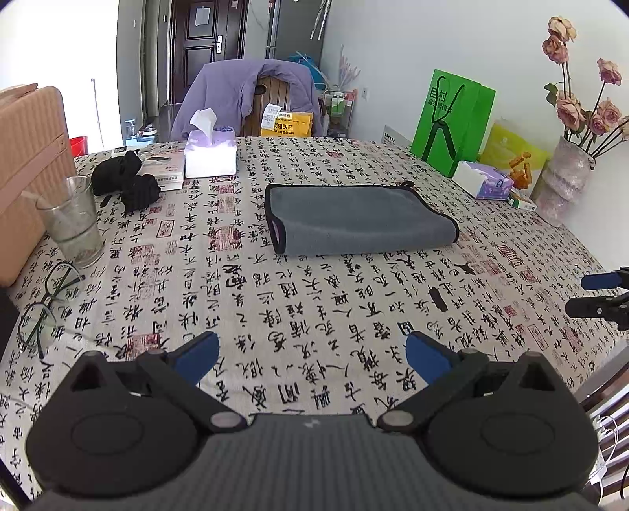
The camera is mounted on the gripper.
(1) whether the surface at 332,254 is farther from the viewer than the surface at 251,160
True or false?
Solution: False.
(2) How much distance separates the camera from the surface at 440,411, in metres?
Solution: 0.058 meters.
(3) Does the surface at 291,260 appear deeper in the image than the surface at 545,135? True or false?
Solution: False.
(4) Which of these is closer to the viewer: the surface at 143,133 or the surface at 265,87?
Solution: The surface at 265,87.
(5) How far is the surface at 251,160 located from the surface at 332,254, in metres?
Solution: 0.347 meters.
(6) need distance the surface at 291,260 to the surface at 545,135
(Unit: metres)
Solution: 0.896 meters.
